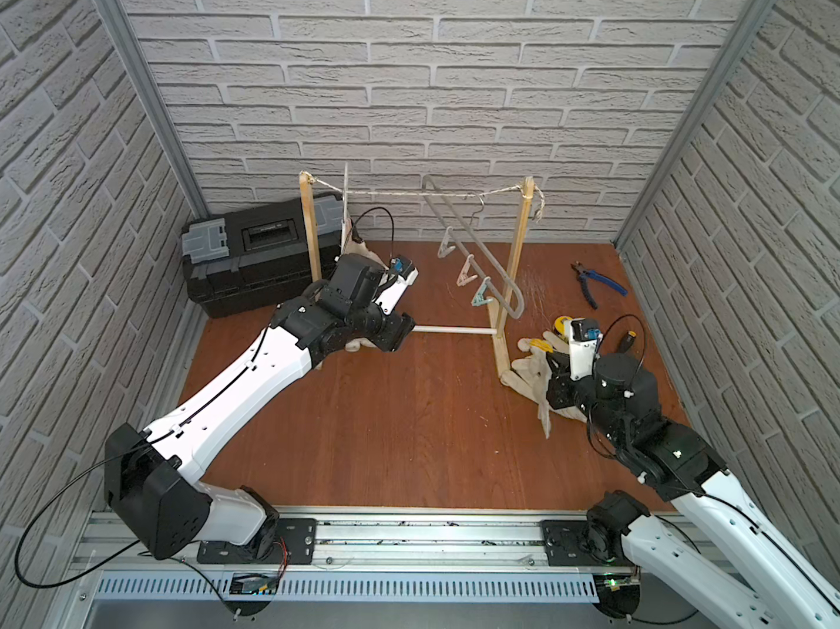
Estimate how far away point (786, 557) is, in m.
0.443
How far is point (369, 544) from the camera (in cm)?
76.8
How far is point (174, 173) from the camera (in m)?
1.047
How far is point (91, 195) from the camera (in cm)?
75.8
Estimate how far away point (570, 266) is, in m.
1.170
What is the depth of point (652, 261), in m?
1.129
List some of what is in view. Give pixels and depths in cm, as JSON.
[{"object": "blue handled pliers", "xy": [583, 274], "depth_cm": 114.0}]
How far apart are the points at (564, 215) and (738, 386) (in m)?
0.573
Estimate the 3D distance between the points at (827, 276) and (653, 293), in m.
0.459
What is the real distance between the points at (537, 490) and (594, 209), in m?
0.760
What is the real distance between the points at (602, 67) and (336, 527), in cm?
105.5
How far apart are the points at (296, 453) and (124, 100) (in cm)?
79.1
